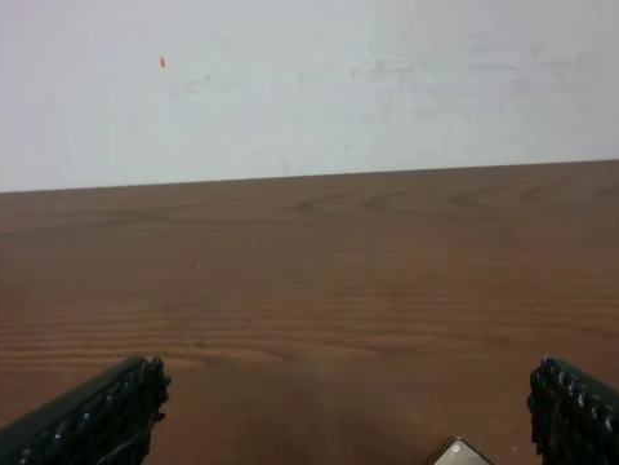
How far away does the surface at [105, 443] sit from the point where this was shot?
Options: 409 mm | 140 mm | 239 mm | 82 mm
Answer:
82 mm
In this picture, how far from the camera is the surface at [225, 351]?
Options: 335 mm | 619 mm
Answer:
335 mm
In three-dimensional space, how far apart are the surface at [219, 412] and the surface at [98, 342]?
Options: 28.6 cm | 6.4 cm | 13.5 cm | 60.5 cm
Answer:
13.5 cm
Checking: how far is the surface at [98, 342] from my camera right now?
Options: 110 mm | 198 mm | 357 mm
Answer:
357 mm
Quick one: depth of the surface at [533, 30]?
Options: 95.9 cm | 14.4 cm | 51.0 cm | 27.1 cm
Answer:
51.0 cm
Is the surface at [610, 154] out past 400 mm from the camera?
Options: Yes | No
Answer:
Yes
